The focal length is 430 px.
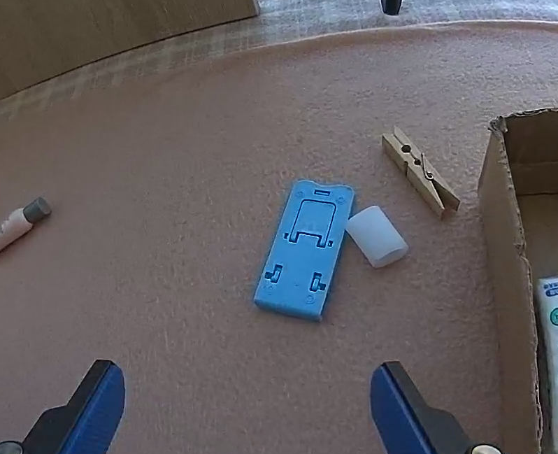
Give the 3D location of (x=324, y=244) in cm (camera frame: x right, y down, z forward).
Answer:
(2.4, 0.9, 22.5)

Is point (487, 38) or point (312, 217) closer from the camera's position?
point (312, 217)

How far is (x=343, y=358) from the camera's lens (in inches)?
7.98

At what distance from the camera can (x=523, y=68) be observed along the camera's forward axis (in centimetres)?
25.1

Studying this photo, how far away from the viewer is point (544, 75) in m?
0.244

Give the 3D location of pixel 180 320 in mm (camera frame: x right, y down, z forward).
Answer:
(-55, 53, 234)

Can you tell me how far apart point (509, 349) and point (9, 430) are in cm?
30.4

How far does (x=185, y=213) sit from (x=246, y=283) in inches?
2.57

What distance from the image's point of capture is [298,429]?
0.632 feet

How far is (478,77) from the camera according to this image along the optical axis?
0.839ft

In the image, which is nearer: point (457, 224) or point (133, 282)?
point (457, 224)

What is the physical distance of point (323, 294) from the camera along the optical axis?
21.2 centimetres

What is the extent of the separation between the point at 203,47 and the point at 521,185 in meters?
0.270

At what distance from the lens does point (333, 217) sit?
23.2cm

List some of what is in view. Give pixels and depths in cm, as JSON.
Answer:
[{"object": "blue phone stand", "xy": [305, 260], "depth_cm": 22.4}, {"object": "cardboard box", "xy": [506, 217], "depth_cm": 15.6}, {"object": "grey cap", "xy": [38, 209], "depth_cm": 29.1}, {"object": "small white cap", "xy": [375, 236], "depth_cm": 21.5}, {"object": "wooden clothespin", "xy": [419, 171], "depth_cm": 22.4}]

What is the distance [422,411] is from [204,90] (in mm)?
282

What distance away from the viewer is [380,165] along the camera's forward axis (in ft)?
0.806

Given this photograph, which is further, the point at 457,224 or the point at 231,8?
the point at 231,8
